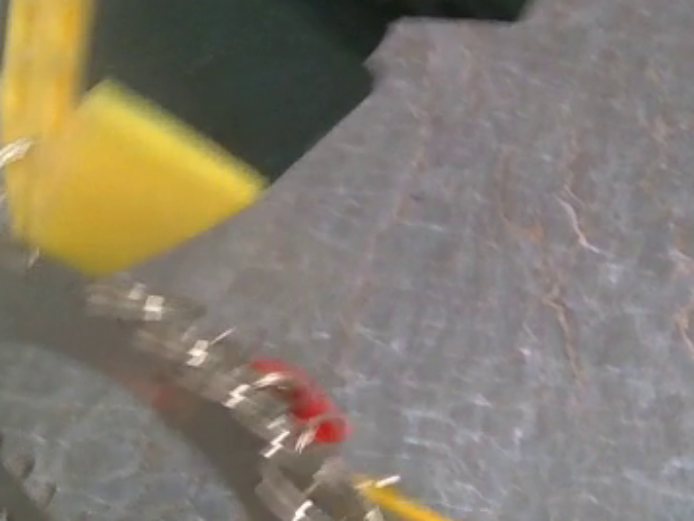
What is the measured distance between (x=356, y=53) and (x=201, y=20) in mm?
32

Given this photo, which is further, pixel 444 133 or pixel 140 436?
pixel 444 133

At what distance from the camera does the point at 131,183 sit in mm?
133

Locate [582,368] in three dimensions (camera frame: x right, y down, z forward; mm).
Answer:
(106, 49, 333)

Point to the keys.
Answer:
(286, 395)

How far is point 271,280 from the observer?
0.363m

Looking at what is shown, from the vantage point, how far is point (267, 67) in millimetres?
137

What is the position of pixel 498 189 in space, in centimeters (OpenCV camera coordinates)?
(8.4, -3.9, 41.4)

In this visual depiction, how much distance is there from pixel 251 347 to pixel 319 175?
0.383 feet

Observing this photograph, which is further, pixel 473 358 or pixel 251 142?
pixel 473 358

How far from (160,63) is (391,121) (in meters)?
0.332

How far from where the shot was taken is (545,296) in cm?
36.2

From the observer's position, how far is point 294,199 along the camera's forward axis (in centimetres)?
40.1

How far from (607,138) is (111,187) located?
377 mm

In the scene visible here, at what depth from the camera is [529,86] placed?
48.2 cm

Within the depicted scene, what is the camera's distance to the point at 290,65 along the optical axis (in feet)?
0.459

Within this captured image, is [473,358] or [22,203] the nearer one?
[22,203]

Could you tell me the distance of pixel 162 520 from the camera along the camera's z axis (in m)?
0.284
